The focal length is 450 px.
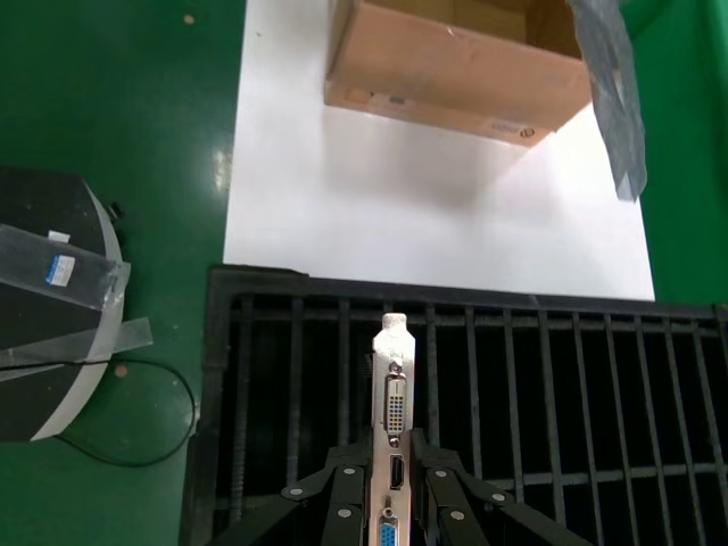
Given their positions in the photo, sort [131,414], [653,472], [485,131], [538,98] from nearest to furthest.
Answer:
[653,472], [538,98], [485,131], [131,414]

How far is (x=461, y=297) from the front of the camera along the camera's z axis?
1.280ft

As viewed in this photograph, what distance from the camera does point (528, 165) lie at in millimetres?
626

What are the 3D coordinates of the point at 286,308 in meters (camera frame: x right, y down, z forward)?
(-0.065, 0.026, 0.360)

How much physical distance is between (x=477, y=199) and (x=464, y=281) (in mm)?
114

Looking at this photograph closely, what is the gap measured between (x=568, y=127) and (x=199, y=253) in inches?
34.37

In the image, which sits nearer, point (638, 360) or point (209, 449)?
point (209, 449)

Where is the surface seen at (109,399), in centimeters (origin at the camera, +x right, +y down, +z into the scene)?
(-57.7, 27.9, 99.3)

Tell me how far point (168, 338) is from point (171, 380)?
9.9cm

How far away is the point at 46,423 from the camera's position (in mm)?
763

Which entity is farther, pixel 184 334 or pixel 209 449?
pixel 184 334

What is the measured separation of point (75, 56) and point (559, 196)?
1.228 meters

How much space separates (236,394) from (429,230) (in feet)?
1.066

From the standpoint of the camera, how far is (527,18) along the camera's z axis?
0.676 m

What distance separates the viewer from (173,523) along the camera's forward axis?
3.207 ft

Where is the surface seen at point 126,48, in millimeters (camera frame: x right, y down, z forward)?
(-642, -611, 1182)

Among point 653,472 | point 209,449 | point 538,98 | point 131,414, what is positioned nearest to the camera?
point 209,449

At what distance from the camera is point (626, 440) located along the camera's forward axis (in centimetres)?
44.3

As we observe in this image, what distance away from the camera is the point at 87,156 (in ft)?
3.587

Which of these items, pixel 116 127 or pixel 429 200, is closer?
pixel 429 200

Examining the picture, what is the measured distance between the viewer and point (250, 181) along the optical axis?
503 millimetres

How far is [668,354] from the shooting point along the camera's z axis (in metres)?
0.455

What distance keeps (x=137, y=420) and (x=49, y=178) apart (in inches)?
21.44
